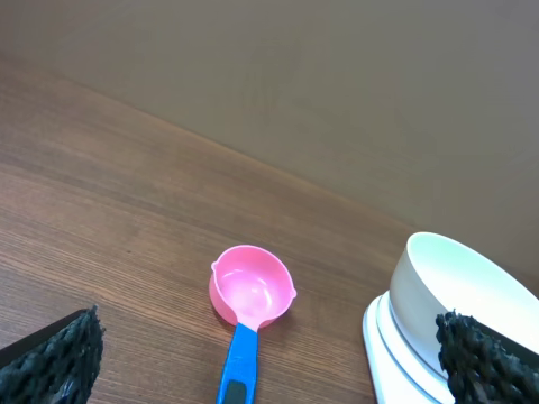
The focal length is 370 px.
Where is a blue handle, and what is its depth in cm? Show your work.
Position in the image: (237, 386)
Edges: (225, 363), (256, 367)
Apparent size = √((256 - 225)² + (367 - 363)²) = 31 px
Physical size ≈ 2.3 cm
Distance = focal length · physical size / apparent size = 370 · 2.3 / 31 = 27.5 cm
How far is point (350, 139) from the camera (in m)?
0.61
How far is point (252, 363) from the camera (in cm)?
26.7
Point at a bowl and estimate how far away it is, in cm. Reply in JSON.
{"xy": [447, 279], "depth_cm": 40.5}
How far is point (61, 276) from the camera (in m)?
0.28
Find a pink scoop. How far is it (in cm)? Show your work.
Position in the image: (252, 292)
Edges: (220, 257), (278, 316)
Apparent size = √((278 - 220)² + (316 - 257)²) = 83 px
Physical size ≈ 7.2 cm
Distance = focal length · physical size / apparent size = 370 · 7.2 / 83 = 32.1 cm
